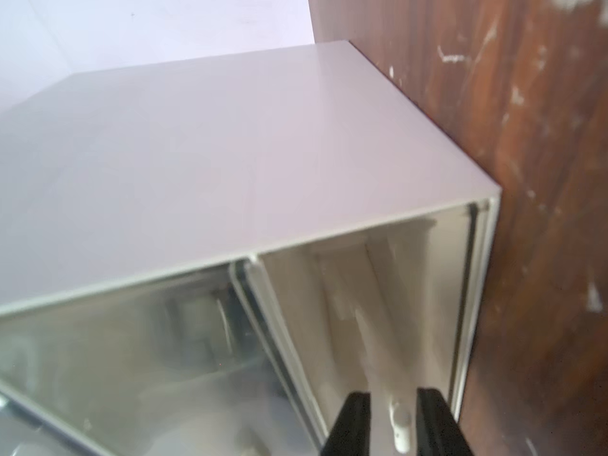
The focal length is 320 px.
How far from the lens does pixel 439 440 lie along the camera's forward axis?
0.219ft

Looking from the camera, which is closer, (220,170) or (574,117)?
(574,117)

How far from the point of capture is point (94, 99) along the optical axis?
164mm

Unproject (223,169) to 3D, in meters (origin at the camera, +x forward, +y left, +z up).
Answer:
(0.092, 0.020, 0.015)

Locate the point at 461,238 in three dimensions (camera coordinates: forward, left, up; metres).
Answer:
(0.068, -0.036, -0.002)

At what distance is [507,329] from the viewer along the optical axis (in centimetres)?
7.3

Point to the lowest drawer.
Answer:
(401, 312)

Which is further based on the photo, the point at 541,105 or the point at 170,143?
the point at 170,143

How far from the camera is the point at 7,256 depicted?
0.08 meters

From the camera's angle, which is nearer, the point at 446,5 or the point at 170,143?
the point at 446,5

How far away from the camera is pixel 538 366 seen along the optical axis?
0.202ft

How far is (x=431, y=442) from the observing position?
2.68 inches

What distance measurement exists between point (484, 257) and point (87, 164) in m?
0.11

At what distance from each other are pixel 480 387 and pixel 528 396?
1.26 inches

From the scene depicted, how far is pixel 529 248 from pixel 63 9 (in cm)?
53.8

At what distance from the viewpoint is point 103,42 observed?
1.497ft

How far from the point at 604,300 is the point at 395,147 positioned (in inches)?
2.24

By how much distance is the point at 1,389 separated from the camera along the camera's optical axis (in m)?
0.08
